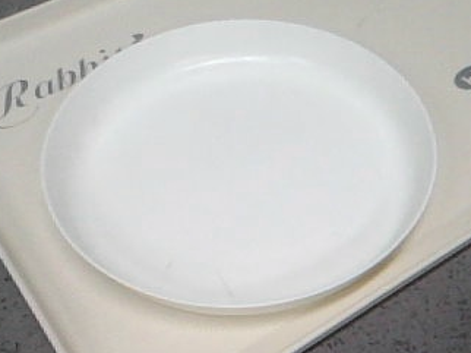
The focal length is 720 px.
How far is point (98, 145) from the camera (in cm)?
35.8
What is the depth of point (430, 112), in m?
0.375
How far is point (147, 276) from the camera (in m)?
0.315
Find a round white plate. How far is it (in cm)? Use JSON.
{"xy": [234, 166], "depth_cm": 35.2}
